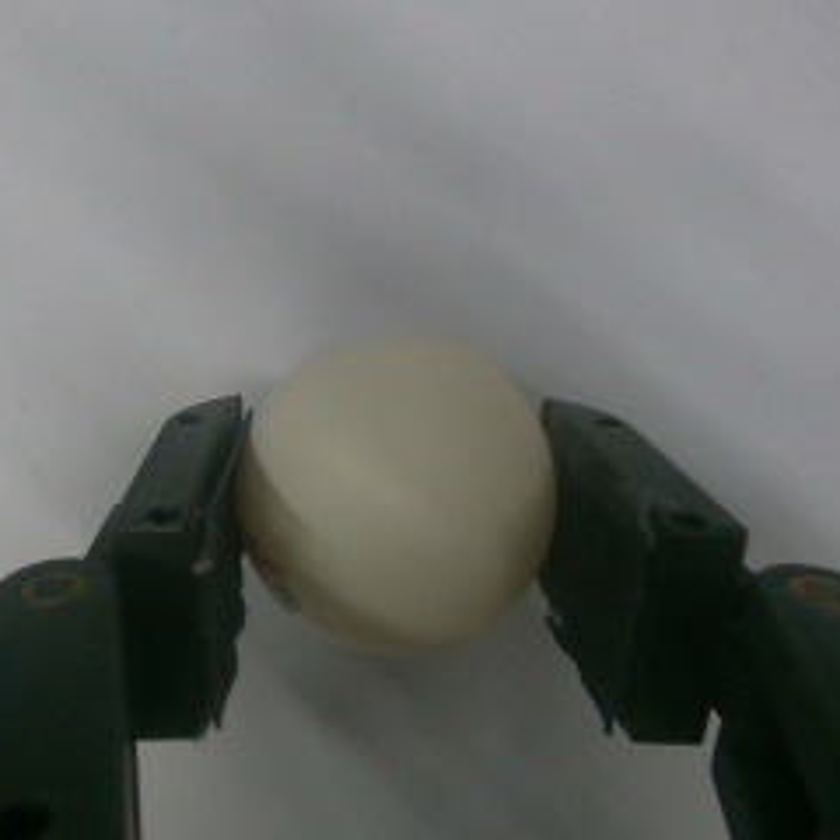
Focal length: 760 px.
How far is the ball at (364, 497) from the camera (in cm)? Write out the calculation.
True size ≈ 3.2 cm
Endpoints: (236, 497), (554, 497)
Size in pixels = 554 - 236 = 318 px
Distance from the camera = focal length * true size / size in pixels = 760 * 3.2 / 318 = 7.6 cm
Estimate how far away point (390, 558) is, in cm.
6.9
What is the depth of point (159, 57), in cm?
13.1
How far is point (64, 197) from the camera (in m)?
0.127
